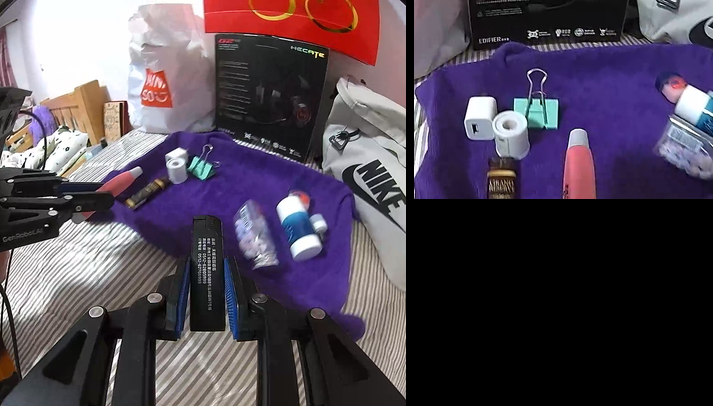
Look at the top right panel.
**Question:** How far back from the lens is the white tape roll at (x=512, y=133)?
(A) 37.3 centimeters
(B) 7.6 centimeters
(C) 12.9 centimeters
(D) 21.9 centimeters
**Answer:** (D)

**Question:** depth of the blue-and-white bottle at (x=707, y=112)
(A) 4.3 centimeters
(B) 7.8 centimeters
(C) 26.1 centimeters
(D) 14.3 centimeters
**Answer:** (C)

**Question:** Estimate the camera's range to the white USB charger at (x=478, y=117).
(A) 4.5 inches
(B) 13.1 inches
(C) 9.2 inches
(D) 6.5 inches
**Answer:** (C)

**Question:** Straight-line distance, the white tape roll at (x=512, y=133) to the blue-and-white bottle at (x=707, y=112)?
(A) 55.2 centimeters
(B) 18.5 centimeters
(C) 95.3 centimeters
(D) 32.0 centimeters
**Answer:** (B)

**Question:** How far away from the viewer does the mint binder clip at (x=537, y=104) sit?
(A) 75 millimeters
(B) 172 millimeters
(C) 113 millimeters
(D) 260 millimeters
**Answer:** (D)

